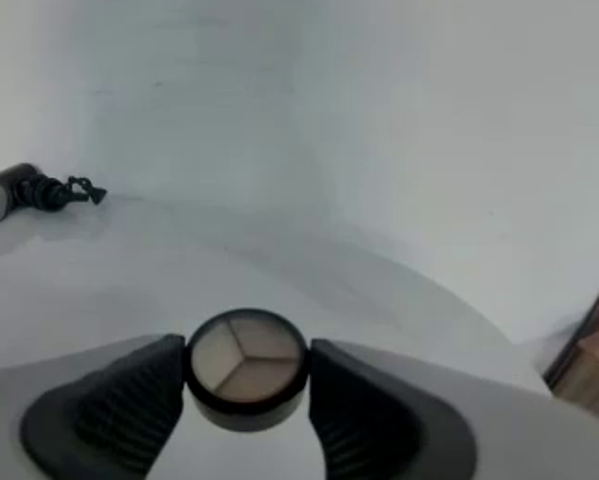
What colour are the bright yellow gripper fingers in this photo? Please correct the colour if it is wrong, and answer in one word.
Black
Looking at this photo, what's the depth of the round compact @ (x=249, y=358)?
around 10 centimetres
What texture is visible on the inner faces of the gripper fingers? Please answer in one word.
Ridged
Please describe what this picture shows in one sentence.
A gripper with two dark fingers holds a small round container with a three-part top above a pale surface, with a dark object at the left and a plain, light wall behind.
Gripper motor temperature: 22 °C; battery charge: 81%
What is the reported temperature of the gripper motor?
The gripper motor temperature is reported as 22 °C.
